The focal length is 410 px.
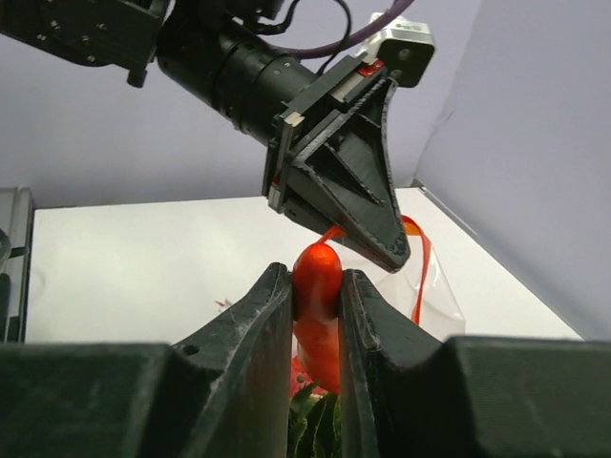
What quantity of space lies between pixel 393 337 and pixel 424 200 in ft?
2.62

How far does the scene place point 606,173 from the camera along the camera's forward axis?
0.59 m

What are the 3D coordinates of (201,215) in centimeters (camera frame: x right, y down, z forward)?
(-16.3, -2.2, 66.1)

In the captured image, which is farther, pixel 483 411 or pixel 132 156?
pixel 132 156

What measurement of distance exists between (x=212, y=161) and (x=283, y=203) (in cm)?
48.5

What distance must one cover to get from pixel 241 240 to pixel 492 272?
0.42 meters

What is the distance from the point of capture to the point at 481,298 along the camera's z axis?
2.060 ft

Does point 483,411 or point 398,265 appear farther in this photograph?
point 398,265

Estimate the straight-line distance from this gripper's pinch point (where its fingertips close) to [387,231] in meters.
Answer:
0.10

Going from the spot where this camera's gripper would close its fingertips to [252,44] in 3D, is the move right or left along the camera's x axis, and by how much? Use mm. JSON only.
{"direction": "left", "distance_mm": 37}

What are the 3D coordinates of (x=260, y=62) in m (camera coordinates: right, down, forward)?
(-0.028, -0.102, 0.253)

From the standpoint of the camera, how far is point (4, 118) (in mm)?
557

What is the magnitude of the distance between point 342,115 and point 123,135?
1.607 feet

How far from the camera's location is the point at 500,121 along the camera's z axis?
0.73 meters

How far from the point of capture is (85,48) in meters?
0.24

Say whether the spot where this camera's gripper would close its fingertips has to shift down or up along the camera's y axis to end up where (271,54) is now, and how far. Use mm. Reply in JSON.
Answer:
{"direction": "up", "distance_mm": 126}

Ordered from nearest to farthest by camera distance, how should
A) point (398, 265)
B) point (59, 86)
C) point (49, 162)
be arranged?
point (398, 265) → point (59, 86) → point (49, 162)

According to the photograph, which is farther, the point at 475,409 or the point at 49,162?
the point at 49,162

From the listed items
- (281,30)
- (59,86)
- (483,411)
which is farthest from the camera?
(59,86)

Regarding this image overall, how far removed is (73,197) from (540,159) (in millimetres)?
762

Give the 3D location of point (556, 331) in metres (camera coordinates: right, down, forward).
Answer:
(0.375, 0.154, 0.595)

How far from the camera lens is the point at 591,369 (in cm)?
3.2

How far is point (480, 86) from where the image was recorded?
761mm

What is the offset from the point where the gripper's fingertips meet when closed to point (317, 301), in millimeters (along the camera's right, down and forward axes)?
(0, 5, -19)

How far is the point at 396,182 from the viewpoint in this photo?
3.050ft

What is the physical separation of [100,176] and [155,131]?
0.365 ft

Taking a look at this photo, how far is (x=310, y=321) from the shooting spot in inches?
5.33
